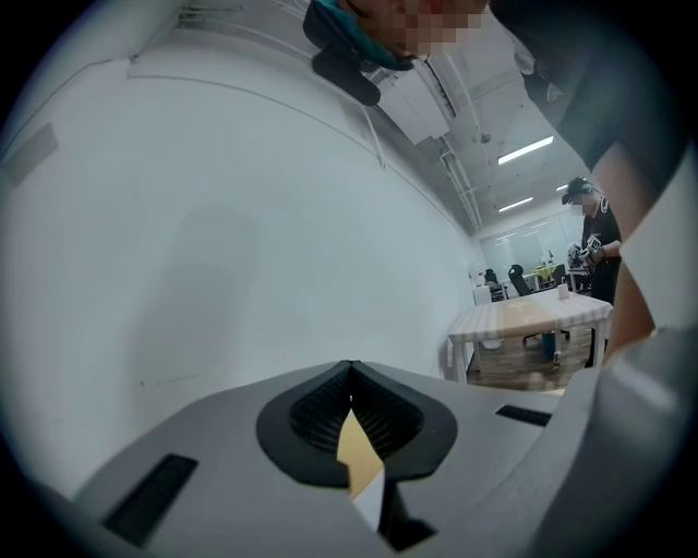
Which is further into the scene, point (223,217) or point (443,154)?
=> point (443,154)
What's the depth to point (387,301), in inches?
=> 29.6
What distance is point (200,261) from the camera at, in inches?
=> 12.1
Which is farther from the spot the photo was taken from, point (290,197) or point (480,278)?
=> point (480,278)
